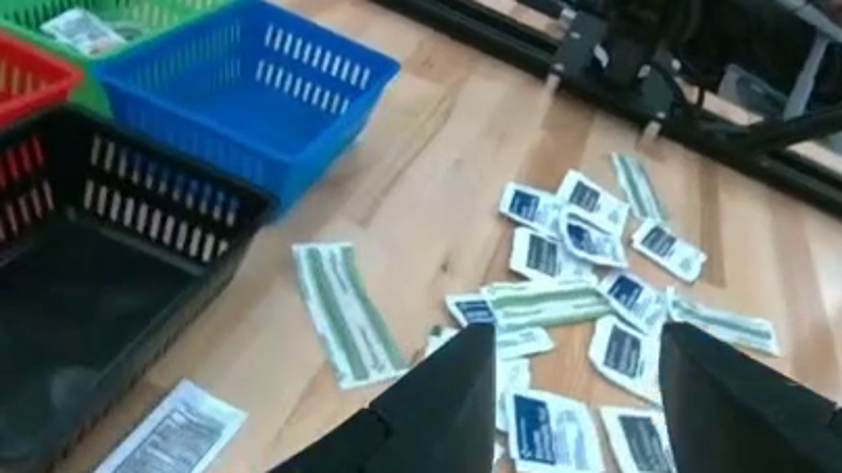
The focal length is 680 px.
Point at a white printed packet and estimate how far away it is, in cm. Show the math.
Location: (663, 246)
Opposite edges: (637, 229), (699, 272)
Span in pixels = sqrt((699 - 637)^2 + (272 - 229)^2) = 75 px
Actual span: about 5.5 cm
Distance = focal length * actual span / span in pixels = 680 * 5.5 / 75 = 49.9 cm
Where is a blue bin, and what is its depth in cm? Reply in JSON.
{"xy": [251, 88], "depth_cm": 45.9}
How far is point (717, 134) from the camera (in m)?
0.656
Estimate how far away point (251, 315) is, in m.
0.321
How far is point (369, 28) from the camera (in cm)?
60.8
